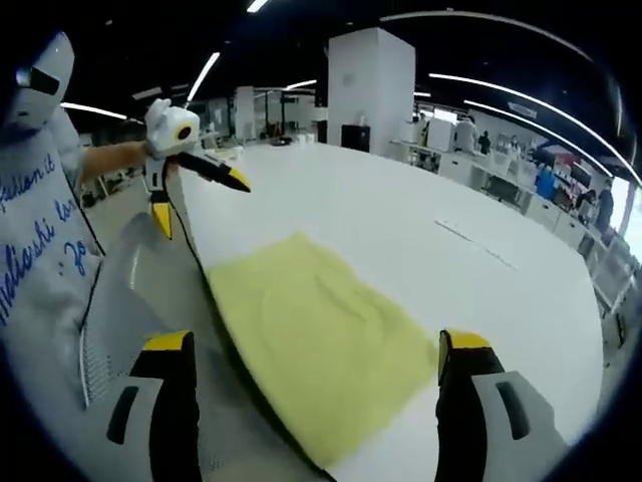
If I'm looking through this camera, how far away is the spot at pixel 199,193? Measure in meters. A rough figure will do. The depth is 0.72 meters.
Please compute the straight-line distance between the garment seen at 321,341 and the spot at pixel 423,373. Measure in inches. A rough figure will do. Roughly 6 inches.
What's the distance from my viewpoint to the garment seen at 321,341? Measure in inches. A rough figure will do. That's 10 inches.
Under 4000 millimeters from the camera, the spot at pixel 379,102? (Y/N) Y
